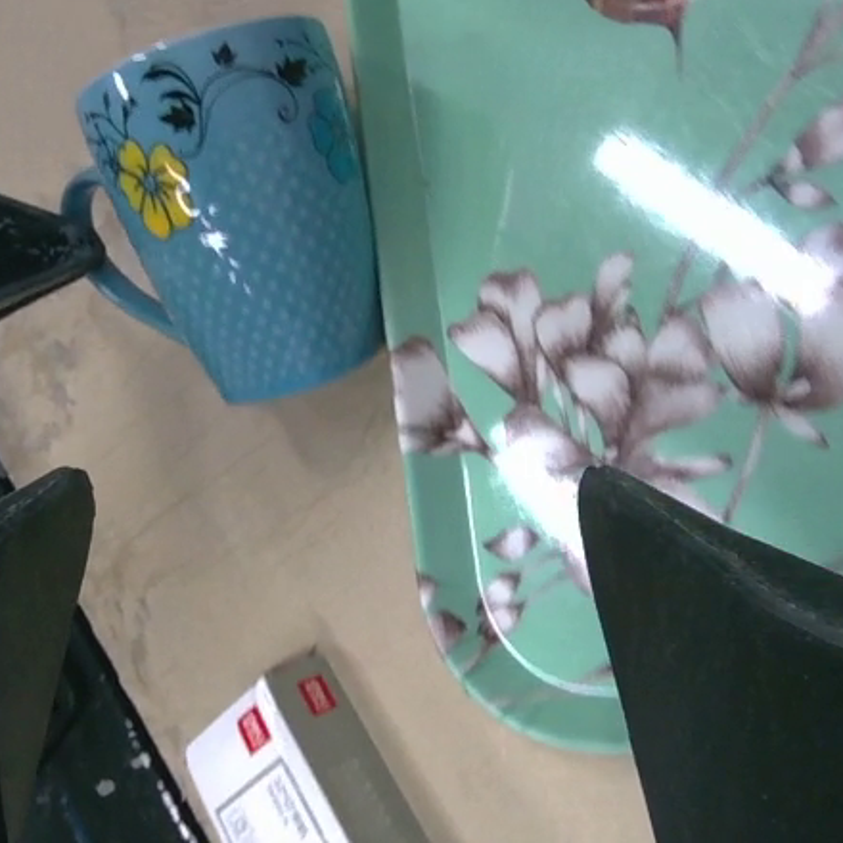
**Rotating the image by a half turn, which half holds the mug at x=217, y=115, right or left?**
Right

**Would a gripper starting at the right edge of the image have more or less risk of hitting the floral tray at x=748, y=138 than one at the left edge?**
More

